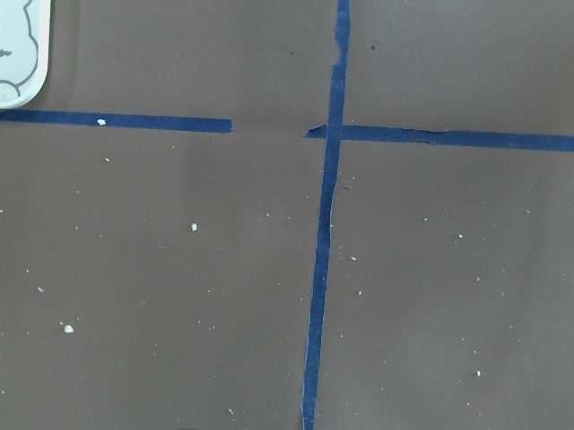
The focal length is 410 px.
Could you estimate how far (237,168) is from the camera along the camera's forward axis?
0.294 m

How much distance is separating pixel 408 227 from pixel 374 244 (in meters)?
0.025

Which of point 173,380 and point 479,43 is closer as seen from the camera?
point 479,43

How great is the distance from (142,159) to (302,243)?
5.25 inches

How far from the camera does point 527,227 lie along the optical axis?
0.865 feet

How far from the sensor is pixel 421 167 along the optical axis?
10.76 inches

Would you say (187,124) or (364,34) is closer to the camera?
(364,34)

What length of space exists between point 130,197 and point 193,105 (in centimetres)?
8.2

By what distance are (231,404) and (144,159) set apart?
18.9 cm

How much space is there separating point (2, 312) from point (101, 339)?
88mm

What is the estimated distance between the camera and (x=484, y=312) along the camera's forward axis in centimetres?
26.9

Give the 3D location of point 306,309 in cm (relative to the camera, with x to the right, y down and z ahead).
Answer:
(1.3, 6.7, 28.8)

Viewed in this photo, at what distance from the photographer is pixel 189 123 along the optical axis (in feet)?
0.980

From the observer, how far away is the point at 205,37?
29.5cm

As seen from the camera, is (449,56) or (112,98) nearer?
(449,56)

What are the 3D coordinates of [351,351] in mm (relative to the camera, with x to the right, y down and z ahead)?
(43, 94, 283)

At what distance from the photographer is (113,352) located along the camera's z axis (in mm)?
312

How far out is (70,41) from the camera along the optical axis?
31.2 cm

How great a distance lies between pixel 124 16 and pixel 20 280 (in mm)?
218

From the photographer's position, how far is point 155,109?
0.303 metres

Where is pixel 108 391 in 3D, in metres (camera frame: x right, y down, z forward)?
(-0.136, 0.135, 0.313)
